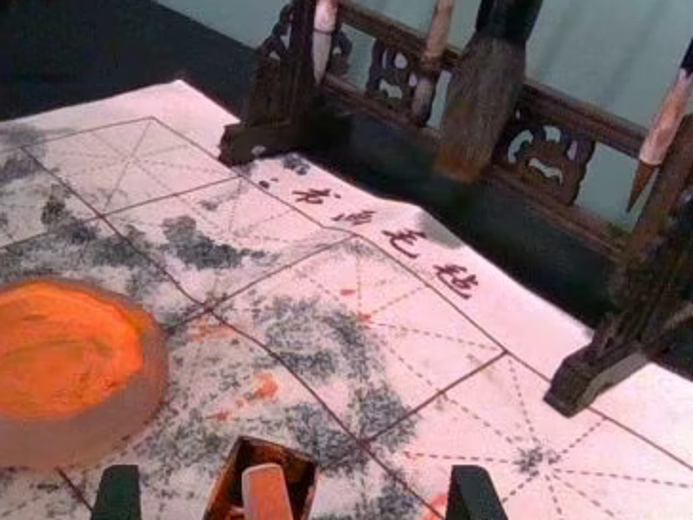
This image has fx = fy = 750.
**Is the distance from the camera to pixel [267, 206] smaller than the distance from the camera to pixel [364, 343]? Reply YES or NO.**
NO

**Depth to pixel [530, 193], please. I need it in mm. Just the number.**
367

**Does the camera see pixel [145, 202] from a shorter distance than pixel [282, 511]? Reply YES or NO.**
NO

